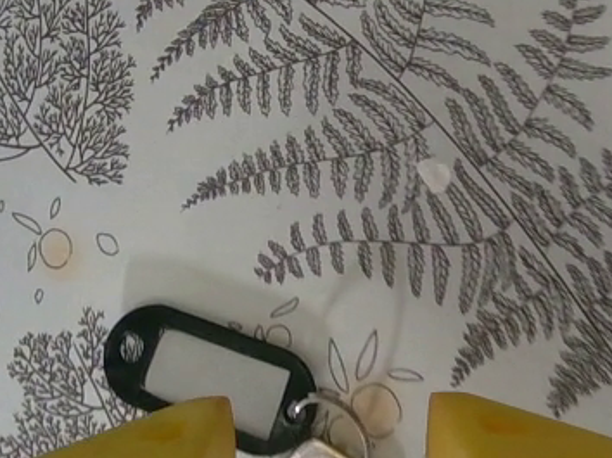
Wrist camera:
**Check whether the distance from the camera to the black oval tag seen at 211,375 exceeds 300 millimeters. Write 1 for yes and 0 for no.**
0

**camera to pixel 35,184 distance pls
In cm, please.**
roughly 16.1 centimeters

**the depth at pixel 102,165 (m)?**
roughly 0.156 meters

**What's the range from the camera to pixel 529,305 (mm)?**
roughly 130 millimeters

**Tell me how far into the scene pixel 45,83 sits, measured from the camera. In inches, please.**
roughly 6.3 inches

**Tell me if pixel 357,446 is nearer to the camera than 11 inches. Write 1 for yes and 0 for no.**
1

